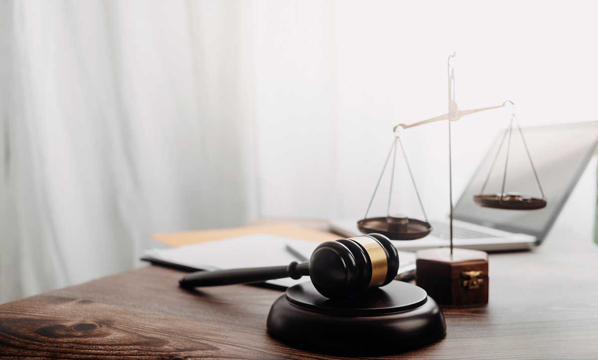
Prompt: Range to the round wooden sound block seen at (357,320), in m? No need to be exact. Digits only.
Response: 0.45

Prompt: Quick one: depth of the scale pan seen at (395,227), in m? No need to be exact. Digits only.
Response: 0.53

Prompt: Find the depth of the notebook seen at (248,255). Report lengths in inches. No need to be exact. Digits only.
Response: 27

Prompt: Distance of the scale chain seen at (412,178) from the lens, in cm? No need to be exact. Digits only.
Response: 54

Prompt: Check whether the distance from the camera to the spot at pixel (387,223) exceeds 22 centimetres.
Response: yep

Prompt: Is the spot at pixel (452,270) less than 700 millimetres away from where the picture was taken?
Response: yep

